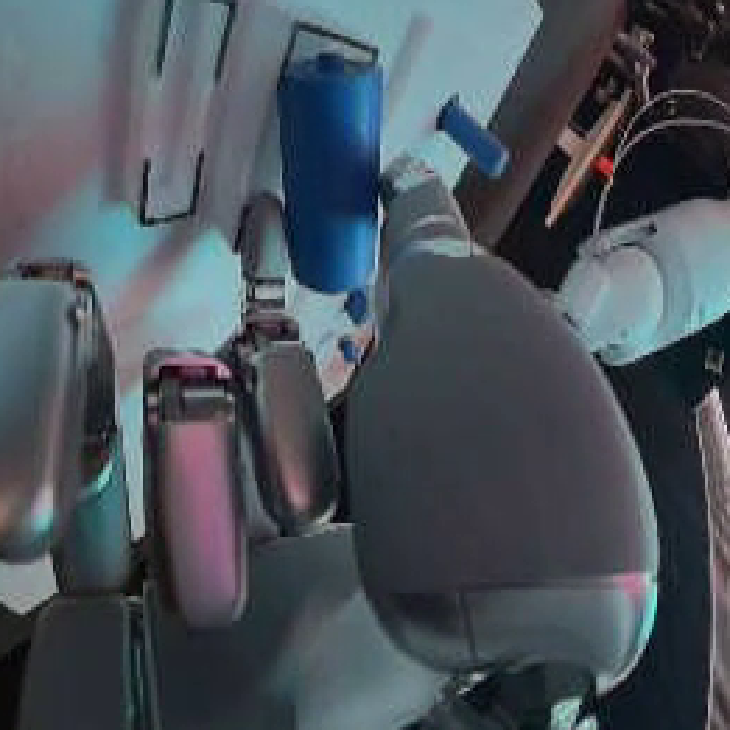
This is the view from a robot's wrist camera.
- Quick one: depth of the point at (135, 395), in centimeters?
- 15.7 centimeters.
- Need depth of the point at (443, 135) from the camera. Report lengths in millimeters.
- 220 millimeters.
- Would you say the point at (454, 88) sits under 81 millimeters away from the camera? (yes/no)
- No.
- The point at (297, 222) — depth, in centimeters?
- 12.0 centimeters.
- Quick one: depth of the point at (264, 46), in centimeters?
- 8.4 centimeters.
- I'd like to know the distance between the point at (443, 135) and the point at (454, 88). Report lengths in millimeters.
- 28 millimeters.
